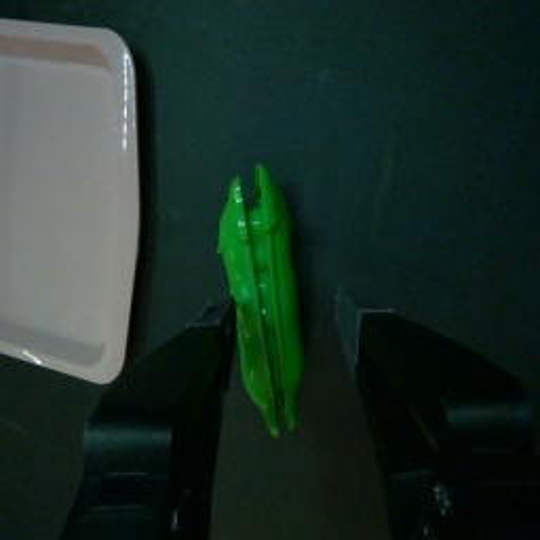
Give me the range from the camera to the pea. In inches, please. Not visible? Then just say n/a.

5.6 in

